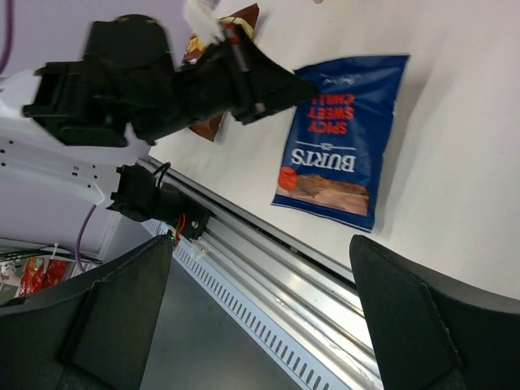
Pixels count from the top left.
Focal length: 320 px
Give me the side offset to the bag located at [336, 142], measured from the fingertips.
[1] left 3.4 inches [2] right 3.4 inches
[2]
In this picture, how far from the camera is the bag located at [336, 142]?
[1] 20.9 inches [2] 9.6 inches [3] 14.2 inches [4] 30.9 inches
[3]
